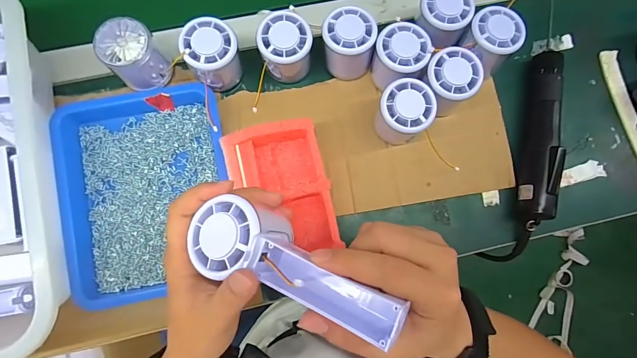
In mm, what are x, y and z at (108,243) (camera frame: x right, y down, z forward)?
(-227, 70, 383)

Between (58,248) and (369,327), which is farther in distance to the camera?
(58,248)

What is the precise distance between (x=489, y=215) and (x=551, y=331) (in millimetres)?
1004

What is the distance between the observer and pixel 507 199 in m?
0.389

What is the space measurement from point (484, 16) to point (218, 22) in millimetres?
280

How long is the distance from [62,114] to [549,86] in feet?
1.759

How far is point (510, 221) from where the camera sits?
388 mm

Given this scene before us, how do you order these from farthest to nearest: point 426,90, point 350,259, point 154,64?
point 154,64
point 426,90
point 350,259

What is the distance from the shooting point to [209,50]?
360mm

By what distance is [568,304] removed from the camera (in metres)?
1.063

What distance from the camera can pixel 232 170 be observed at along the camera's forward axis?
0.352 meters

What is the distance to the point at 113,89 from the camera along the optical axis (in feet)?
1.368

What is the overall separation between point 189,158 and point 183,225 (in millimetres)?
171

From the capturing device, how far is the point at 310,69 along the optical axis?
0.420m

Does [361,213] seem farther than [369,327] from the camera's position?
Yes

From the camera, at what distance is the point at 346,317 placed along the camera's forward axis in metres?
0.203

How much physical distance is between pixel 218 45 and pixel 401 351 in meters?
0.328

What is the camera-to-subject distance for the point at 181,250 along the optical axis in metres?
0.244

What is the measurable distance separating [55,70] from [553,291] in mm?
1363

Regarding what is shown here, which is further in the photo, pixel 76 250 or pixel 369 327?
pixel 76 250

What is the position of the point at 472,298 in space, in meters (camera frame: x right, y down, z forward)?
(0.131, 0.101, 0.279)

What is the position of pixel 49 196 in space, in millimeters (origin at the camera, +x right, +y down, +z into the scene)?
(-272, 18, 363)

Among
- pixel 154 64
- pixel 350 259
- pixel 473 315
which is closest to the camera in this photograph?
pixel 350 259
